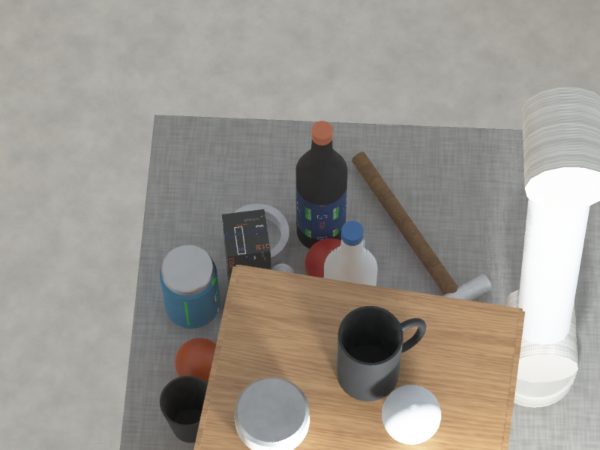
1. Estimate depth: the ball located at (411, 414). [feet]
The depth of the ball located at (411, 414) is 6.4ft.
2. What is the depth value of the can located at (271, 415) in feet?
The image puts the can located at (271, 415) at a depth of 6.5ft.
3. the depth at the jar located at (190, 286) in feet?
From the viewpoint of this photo, the jar located at (190, 286) is 8.3ft away.
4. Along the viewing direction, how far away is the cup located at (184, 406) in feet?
Along the camera's viewing axis, the cup located at (184, 406) is 8.4ft out.
